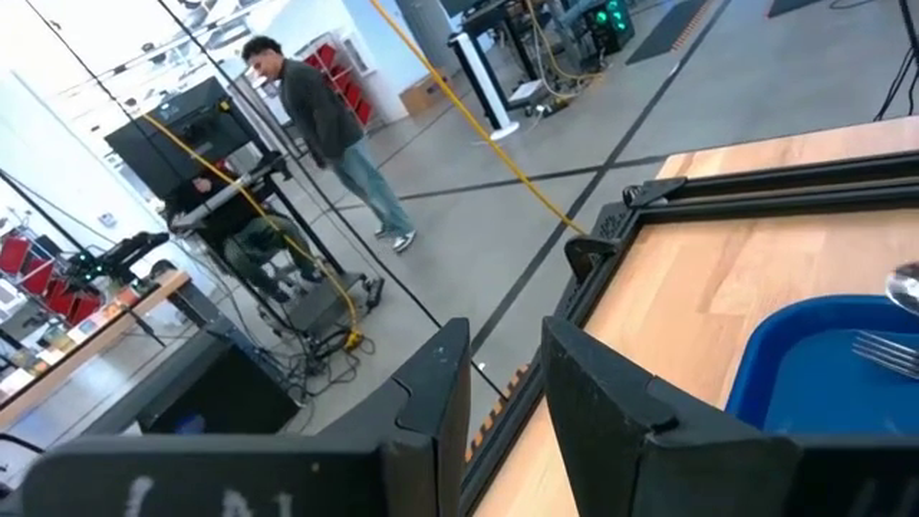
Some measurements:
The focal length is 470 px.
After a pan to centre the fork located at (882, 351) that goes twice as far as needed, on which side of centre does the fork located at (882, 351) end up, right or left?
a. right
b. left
b.
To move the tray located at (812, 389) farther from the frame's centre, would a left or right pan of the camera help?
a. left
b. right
a.
